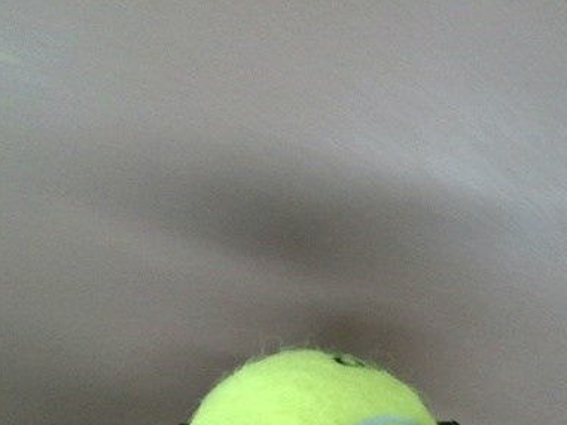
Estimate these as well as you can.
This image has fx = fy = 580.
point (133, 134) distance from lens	277 millimeters
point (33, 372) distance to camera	292 millimeters
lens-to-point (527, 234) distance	241 millimeters
